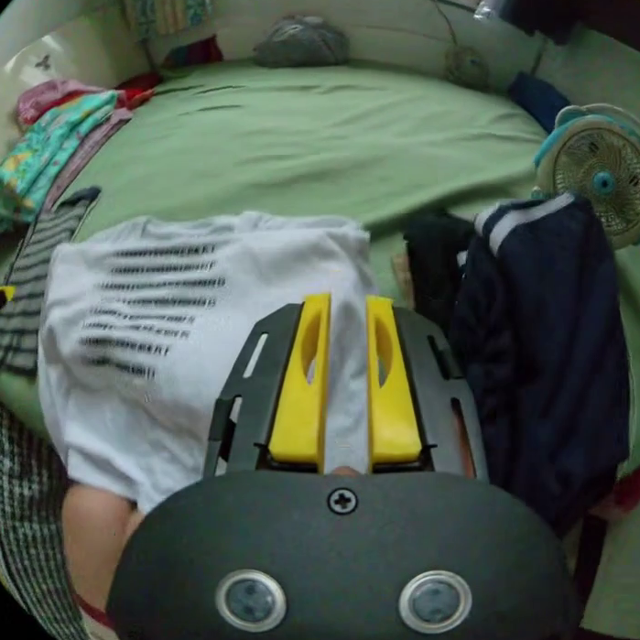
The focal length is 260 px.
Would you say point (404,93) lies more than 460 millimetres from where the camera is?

Yes

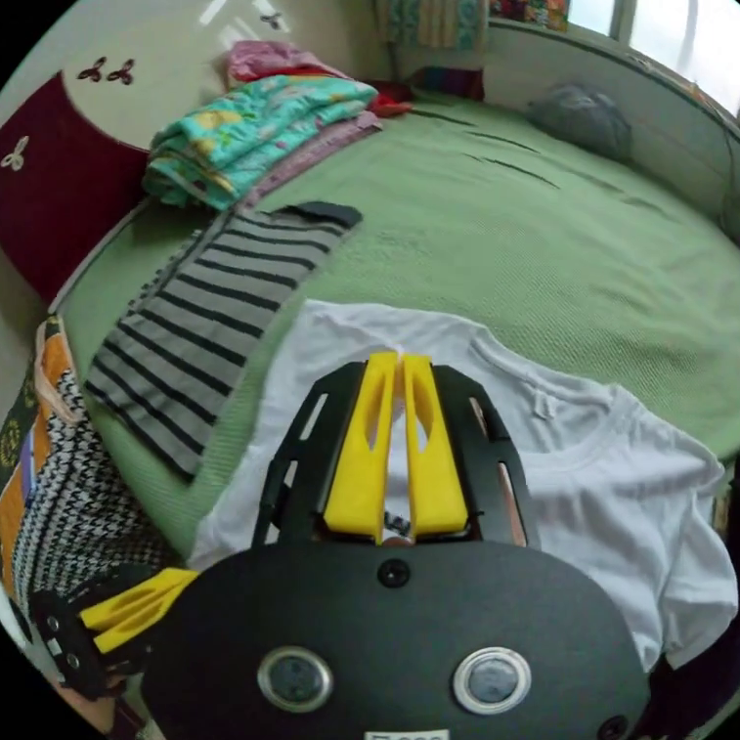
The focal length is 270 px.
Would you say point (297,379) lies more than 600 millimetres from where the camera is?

No

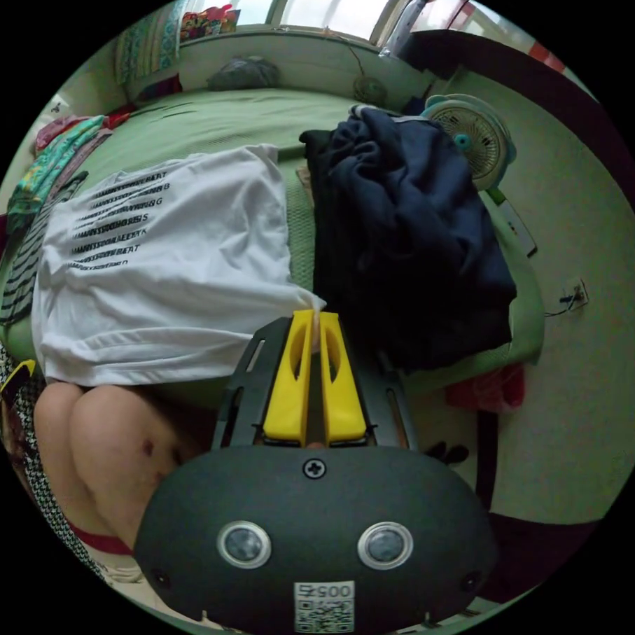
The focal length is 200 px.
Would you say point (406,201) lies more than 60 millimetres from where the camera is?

Yes

